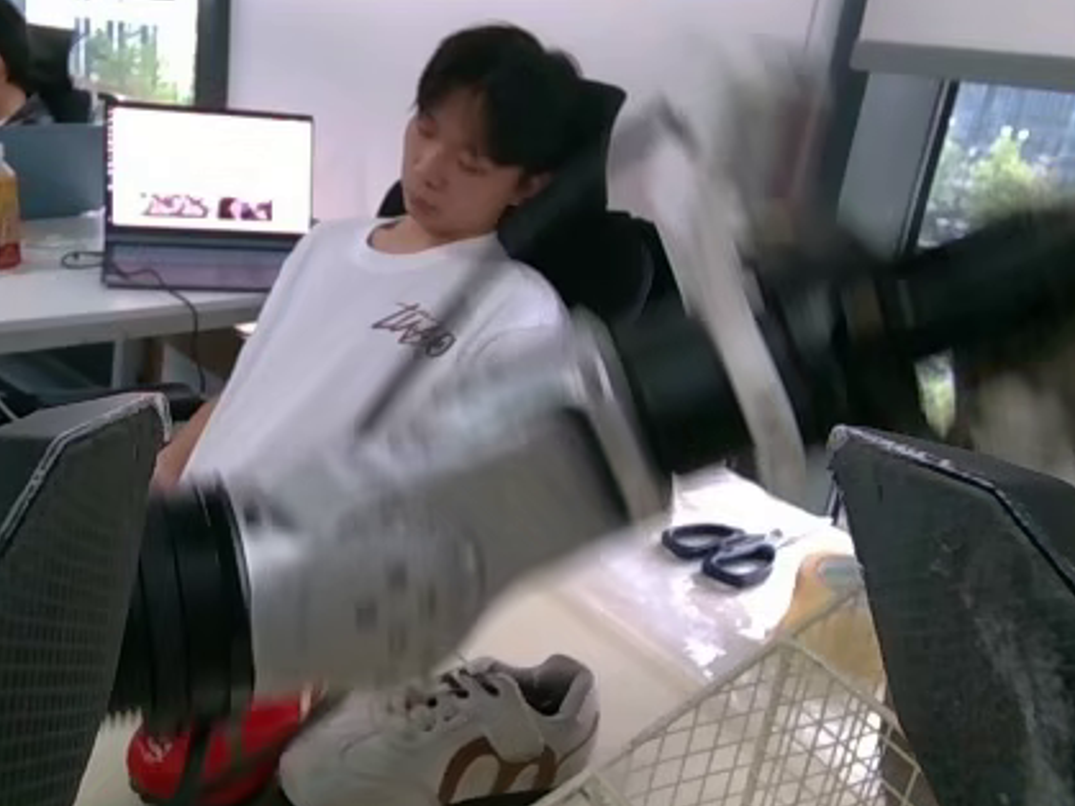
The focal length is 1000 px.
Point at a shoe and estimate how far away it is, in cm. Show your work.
Location: (496, 735)
Opposite edges: (280, 778), (597, 713)
Size in pixels = √((597 - 280)² + (778 - 713)²) = 324 px
Actual size ≈ 16.1 cm
Depth = focal length × actual size / size in pixels = 1000 × 16.1 / 324 = 49.7 cm
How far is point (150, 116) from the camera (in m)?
1.420
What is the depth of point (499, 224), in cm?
104.4
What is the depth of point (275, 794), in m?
0.472
